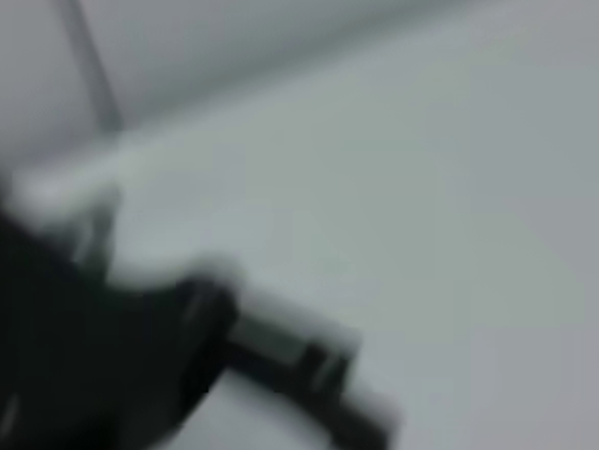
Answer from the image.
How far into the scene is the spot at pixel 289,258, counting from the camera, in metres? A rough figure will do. 0.59 meters.
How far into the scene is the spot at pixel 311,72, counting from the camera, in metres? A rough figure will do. 0.75 meters.
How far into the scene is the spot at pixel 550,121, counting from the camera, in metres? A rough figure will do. 0.63 meters.
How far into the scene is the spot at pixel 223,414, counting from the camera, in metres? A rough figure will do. 0.51 meters.
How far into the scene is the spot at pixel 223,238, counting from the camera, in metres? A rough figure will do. 0.62 meters.
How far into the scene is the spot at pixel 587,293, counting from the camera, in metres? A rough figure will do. 0.51 meters.
